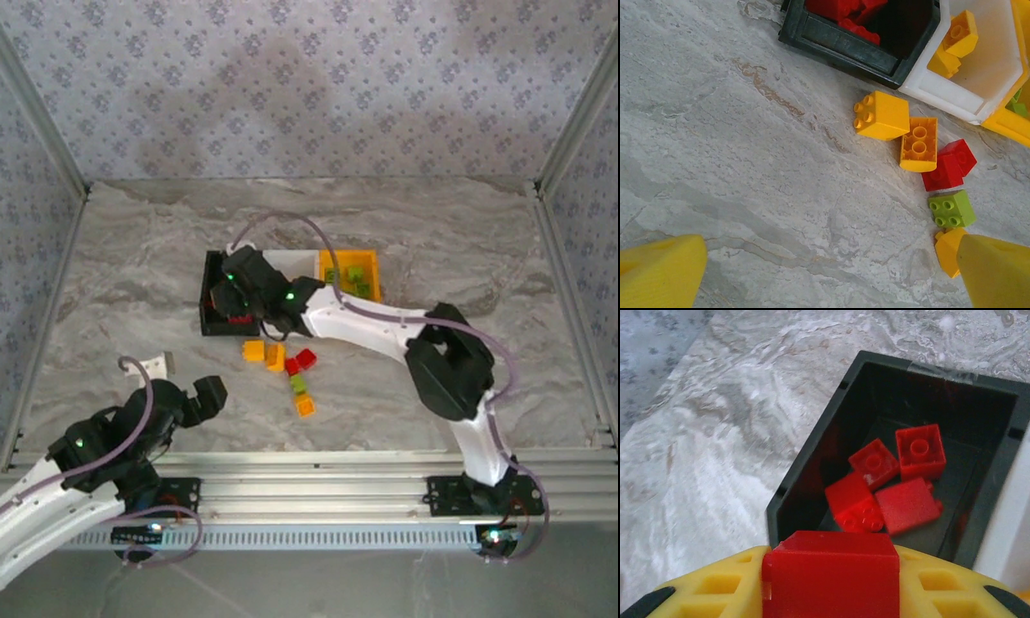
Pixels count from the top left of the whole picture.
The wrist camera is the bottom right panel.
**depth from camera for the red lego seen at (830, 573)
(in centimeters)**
6.3 cm

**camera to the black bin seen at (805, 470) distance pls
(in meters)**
0.174 m

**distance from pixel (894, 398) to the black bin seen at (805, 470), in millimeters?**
99 mm

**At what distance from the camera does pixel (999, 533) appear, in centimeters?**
12.3 cm

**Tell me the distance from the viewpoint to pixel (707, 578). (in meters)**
0.066 m

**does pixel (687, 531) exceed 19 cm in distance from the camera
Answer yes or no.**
yes

